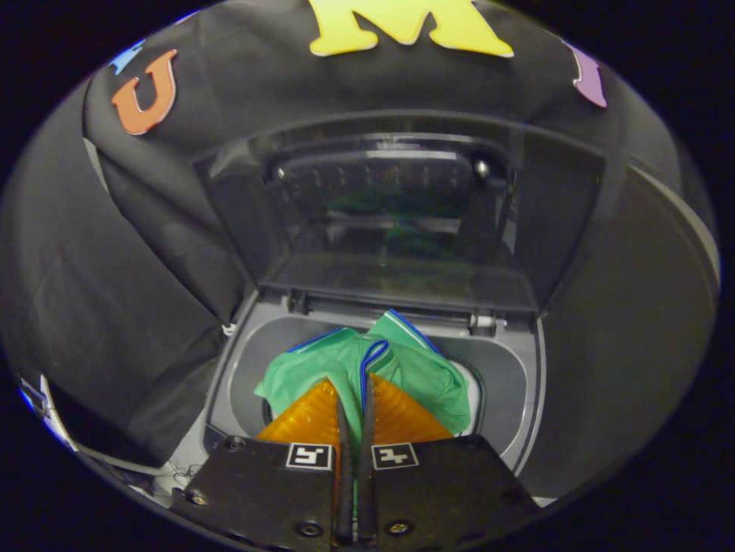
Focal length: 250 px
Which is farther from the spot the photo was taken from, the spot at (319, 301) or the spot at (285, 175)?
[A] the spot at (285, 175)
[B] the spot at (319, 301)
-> B
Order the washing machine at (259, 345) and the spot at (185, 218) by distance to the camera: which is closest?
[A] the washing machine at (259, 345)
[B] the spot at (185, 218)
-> A
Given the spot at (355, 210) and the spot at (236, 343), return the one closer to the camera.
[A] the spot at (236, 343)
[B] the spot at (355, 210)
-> B
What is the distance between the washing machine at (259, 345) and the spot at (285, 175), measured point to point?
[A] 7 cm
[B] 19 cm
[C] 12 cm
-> B
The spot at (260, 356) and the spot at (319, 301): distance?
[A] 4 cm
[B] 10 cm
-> B
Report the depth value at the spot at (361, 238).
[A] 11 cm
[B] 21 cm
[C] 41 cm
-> B
